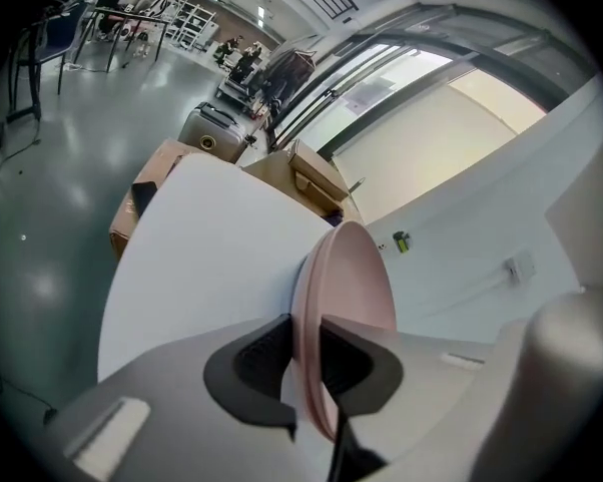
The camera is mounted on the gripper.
**The point at x=344, y=134 vs the point at x=431, y=171: how much deeper into the scene is the first? No need to be exact.**
41 centimeters

**The point at x=284, y=117 vs the point at x=319, y=222: how much deeper into the scene is the first? No need to be exact.**
166 centimeters

**The point at x=360, y=191 vs the point at x=318, y=220: how much deeper into the scene is the first? No need to be exact.**
61 centimeters

**Give the depth of the point at x=408, y=210 relative to the camera. No need to be exact.**
47 centimeters

**How much distance lies between the point at x=408, y=210 and the point at x=344, y=134, point to point? No need to be exact.**
101 centimeters

